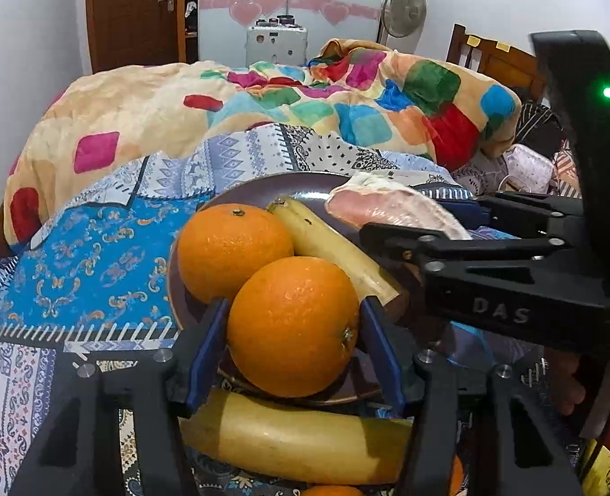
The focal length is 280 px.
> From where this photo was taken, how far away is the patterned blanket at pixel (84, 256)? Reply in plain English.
17.9 cm.
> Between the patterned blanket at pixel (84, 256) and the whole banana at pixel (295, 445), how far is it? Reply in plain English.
Around 21.4 cm, point to point.
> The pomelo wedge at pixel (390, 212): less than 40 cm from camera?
yep
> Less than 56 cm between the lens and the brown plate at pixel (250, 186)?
yep
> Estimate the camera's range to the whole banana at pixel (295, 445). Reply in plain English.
9.2 cm from the camera.
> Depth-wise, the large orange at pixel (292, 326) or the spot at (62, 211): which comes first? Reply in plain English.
The large orange at pixel (292, 326) is closer.
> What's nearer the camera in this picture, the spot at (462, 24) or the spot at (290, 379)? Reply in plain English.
The spot at (290, 379) sits closer.
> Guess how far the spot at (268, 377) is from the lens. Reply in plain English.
Its depth is about 10.0 cm.
